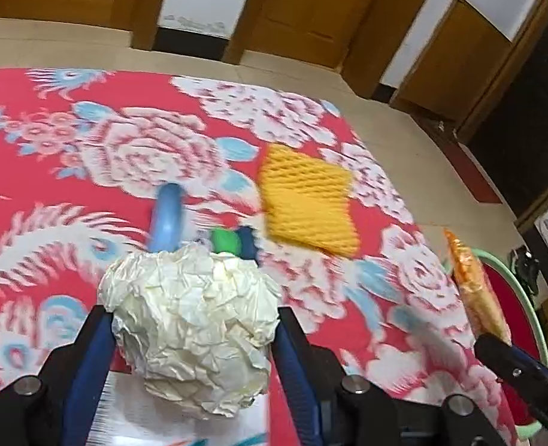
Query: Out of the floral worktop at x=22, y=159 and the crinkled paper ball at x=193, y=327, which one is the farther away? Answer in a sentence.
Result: Of the floral worktop at x=22, y=159 and the crinkled paper ball at x=193, y=327, the camera is farther from the floral worktop.
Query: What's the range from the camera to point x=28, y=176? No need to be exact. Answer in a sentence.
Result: From where the picture was taken, point x=28, y=176 is about 20cm away.
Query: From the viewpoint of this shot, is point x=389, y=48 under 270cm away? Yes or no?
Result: Yes.
